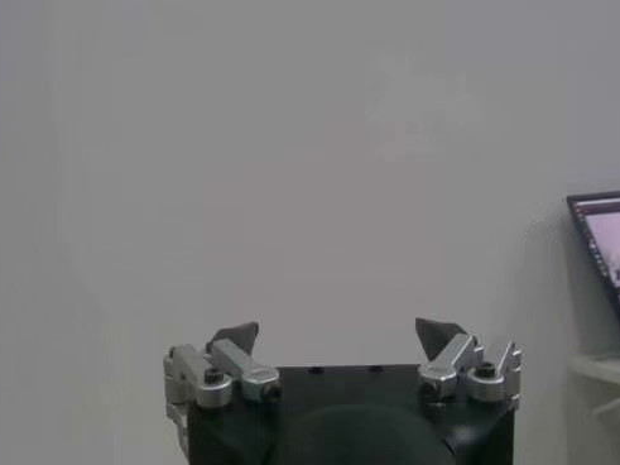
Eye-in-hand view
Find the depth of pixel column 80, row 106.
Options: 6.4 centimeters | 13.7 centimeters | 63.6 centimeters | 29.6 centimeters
63.6 centimeters
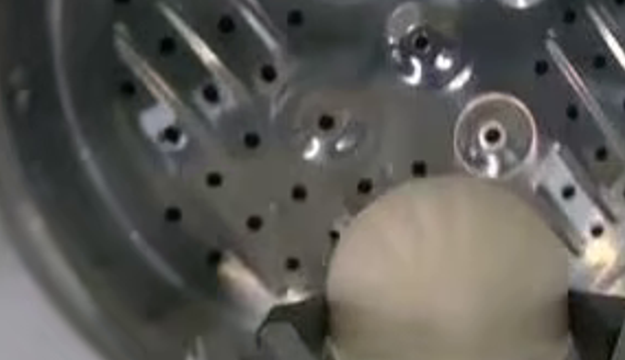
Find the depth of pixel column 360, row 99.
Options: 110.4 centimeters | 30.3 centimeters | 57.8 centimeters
30.3 centimeters
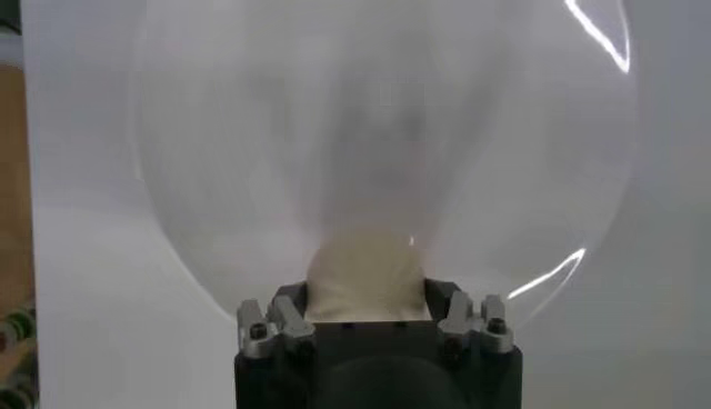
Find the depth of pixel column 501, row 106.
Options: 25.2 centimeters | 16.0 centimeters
25.2 centimeters
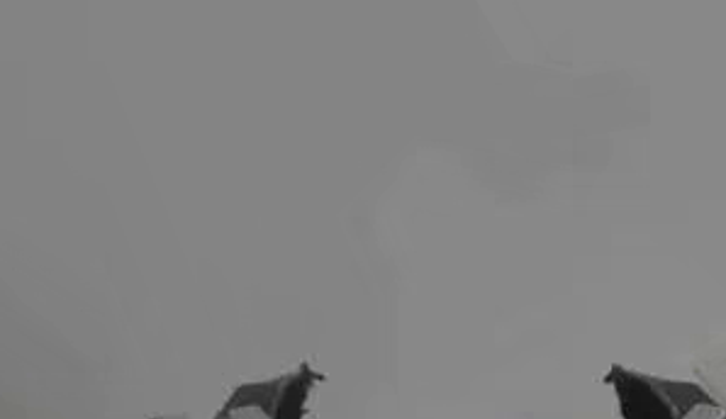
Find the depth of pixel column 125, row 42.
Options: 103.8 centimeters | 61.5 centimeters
61.5 centimeters
